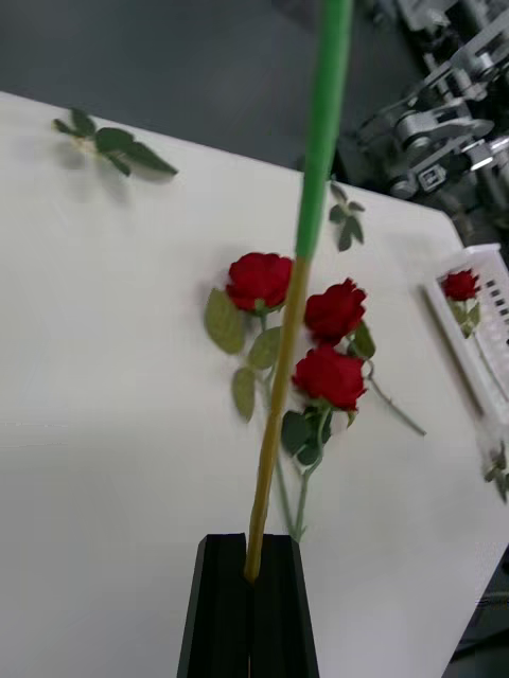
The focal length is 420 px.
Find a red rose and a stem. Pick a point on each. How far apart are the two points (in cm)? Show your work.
Red rose: at (269, 279), depth ≈ 44.0 cm
Stem: at (312, 469), depth ≈ 46.4 cm
Difference across the image ≈ 21.5 cm
Depth difference = 46.4 - 44.0 = 2.4 cm
Total distance = √(difference across the image² + depth difference²) = √(21.5² + 2.4²) = 21.6 cm
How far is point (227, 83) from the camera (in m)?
2.211
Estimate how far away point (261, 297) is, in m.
0.442
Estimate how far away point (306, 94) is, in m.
2.832
